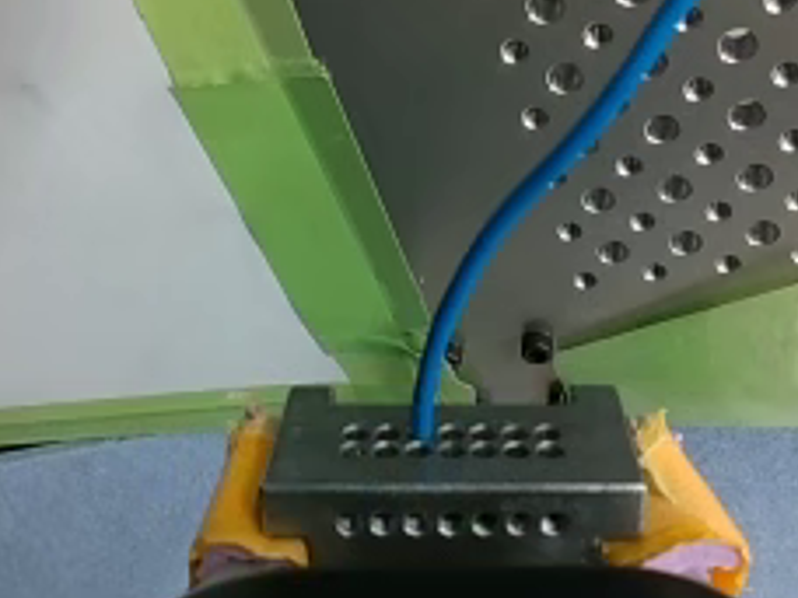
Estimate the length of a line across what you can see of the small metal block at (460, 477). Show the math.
Real span: about 3.6 cm
Endpoints: (267, 477), (638, 477)
Span in the image = 638 - 267 = 371 px
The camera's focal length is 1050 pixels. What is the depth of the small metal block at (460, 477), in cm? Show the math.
Depth = focal length * real span / span in the image = 1050 * 3.6 / 371 = 10.2 cm
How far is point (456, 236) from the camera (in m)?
0.302
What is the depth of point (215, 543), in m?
0.104
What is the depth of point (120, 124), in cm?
29.1
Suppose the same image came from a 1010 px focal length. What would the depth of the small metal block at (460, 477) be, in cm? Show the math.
Depth = focal length * real span / span in the image = 1010 * 3.6 / 371 = 9.8 cm
